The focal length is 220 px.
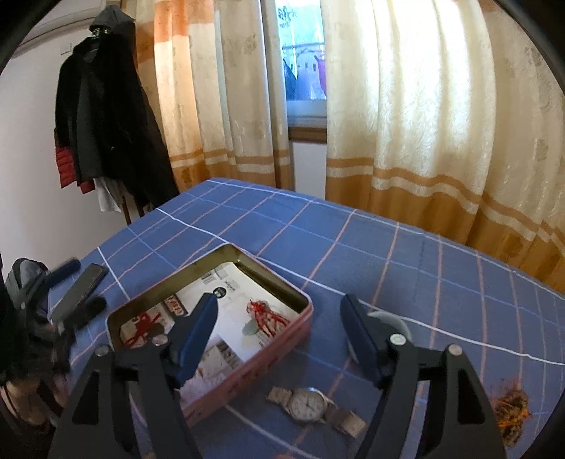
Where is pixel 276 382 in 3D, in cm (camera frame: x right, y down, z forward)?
(0.1, 13.7, 17.8)

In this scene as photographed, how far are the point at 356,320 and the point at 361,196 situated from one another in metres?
0.74

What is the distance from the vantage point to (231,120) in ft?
2.34

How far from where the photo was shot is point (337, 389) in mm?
165

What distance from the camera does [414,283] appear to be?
25.2cm

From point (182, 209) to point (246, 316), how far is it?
1.113 feet

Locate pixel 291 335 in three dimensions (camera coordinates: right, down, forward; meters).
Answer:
(0.015, 0.088, 0.190)

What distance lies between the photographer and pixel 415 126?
0.46 m

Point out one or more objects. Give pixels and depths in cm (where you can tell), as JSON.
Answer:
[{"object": "pale green bangle", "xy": [388, 317]}, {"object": "white dial", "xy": [311, 404], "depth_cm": 15.2}, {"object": "pink rectangular metal tin", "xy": [244, 370], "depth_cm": 15.5}, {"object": "blue checked tablecloth", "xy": [353, 247], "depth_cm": 32.3}]

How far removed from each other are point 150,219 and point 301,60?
1.37m

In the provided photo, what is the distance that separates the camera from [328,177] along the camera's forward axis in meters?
0.71

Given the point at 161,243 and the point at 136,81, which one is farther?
the point at 136,81

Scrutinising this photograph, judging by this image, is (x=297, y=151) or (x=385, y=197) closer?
(x=385, y=197)

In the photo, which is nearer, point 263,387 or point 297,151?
point 263,387

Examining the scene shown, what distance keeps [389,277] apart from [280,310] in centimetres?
15.8

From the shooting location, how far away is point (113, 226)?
3.702 ft

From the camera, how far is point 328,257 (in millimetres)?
311

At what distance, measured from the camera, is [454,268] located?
25.6cm
